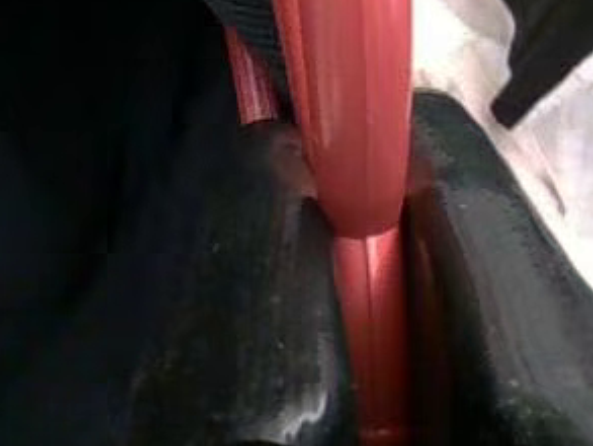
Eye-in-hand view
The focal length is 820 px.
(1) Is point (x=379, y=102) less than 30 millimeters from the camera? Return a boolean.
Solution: false
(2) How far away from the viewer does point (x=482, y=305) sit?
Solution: 6.0 centimeters from the camera.
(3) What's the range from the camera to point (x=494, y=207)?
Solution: Approximately 6.9 centimeters.
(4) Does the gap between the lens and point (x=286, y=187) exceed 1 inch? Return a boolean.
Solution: true
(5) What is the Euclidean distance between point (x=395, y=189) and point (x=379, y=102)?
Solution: 0.9 centimeters
